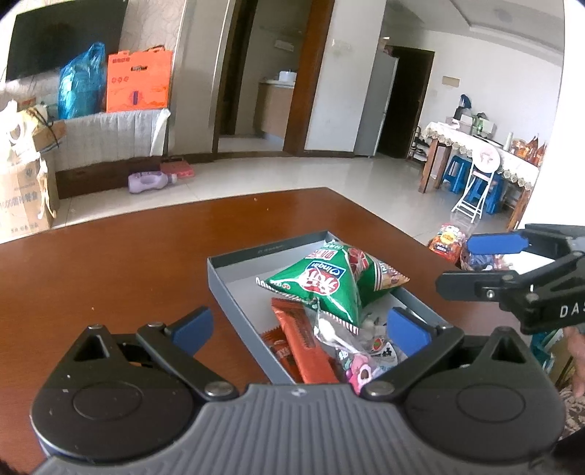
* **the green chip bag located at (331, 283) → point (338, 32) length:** 310.3cm
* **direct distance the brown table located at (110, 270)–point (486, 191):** 285.3cm
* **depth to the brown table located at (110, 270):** 27.7cm
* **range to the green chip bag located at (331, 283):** 23.3cm
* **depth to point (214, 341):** 23.5cm
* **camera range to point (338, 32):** 225.8cm
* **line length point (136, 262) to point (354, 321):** 27.1cm
